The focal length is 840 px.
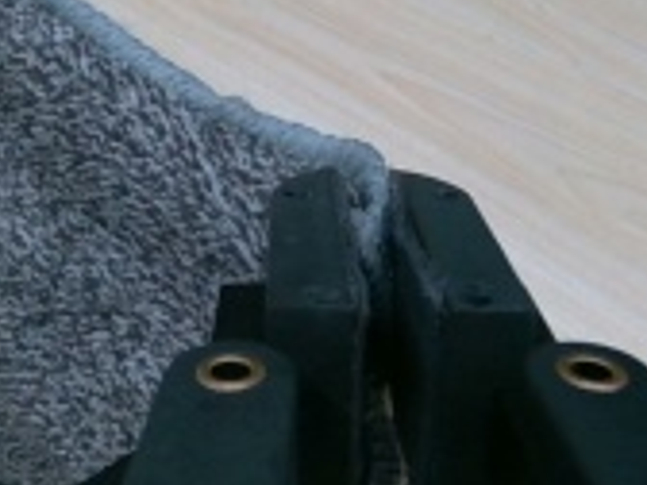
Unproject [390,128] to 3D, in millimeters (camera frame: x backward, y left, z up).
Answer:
(-293, -23, 40)

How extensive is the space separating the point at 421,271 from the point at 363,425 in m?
0.02

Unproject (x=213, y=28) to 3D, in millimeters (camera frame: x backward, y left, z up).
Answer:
(-319, 43, 83)

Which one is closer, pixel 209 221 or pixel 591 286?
pixel 209 221

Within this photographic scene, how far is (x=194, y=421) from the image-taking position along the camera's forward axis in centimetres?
6.3

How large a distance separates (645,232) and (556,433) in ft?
0.73

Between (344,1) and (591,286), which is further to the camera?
(344,1)

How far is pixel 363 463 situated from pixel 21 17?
8.6 centimetres

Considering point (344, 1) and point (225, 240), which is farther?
point (344, 1)

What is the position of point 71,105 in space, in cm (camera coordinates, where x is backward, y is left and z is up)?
(-11.9, 3.7, 2.0)

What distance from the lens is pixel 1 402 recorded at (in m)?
0.13

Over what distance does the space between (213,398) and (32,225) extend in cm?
7.1

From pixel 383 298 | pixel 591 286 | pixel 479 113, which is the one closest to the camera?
pixel 383 298

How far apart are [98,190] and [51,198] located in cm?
1.1

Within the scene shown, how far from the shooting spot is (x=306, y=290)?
7.5 centimetres

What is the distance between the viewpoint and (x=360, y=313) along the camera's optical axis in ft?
0.24

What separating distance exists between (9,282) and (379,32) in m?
0.22

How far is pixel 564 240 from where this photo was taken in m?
0.27

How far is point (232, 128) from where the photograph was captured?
0.10 meters

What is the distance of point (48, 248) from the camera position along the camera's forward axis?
122mm

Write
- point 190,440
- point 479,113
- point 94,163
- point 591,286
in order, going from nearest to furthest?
point 190,440
point 94,163
point 591,286
point 479,113

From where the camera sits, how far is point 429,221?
0.09 m

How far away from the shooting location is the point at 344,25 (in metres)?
0.32
